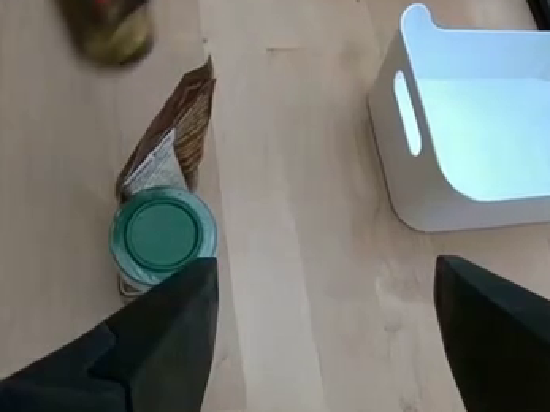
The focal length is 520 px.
Question: How far does the camera sit from the spot at pixel (379, 41)?
Answer: 0.412m

Question: What is the distance between the camera and the spot at pixel (387, 118)?
Answer: 0.349m

Question: How far does the camera sit from the spot at pixel (159, 271)?
Answer: 0.210m

Question: Which is closest to the camera between the spot at pixel (13, 146) and the spot at pixel (151, 325)?
Answer: The spot at pixel (151, 325)

Question: Camera distance of the spot at pixel (301, 138)?
Answer: 0.367m

Question: Camera-to-spot at pixel (130, 135) range?
Answer: 0.343m

Question: what's the real distance the spot at pixel (130, 135) to the spot at pixel (13, 146)
Answer: 0.073m

